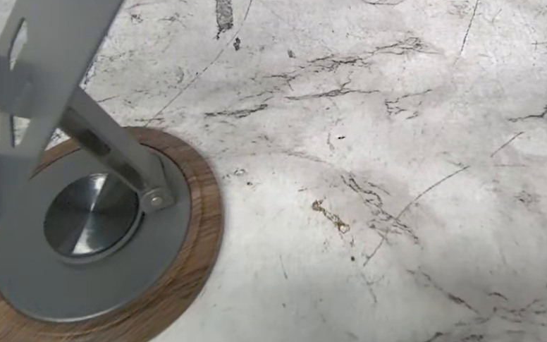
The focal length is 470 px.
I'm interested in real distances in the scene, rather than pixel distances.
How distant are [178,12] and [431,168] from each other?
0.17m

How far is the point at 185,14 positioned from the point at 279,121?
0.10 metres

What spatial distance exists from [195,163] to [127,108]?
0.05 metres

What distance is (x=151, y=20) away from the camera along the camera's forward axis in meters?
0.28

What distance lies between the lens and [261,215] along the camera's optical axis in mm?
206

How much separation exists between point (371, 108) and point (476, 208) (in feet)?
0.22

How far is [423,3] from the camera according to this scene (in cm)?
27.5

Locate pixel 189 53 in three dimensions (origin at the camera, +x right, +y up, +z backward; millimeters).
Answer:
(-44, 61, -262)

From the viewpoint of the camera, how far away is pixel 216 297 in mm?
189

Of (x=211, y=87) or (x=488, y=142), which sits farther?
(x=211, y=87)

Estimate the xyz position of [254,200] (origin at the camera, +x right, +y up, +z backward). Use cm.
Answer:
(-0.7, -1.1, -21.0)

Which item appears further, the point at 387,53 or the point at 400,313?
the point at 387,53

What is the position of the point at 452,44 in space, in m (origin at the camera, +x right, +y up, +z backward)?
(0.103, 0.068, -0.255)

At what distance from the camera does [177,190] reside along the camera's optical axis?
0.668ft

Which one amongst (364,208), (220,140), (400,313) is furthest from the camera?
(220,140)

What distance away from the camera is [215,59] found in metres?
0.26

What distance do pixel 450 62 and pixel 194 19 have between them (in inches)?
5.84

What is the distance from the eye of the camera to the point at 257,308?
185 mm

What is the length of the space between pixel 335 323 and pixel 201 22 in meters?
0.18

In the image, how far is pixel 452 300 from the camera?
18.0 cm

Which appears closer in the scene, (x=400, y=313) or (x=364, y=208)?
(x=400, y=313)

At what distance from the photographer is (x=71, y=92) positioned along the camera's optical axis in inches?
4.29

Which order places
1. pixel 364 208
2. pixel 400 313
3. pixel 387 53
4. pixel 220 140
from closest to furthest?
1. pixel 400 313
2. pixel 364 208
3. pixel 220 140
4. pixel 387 53
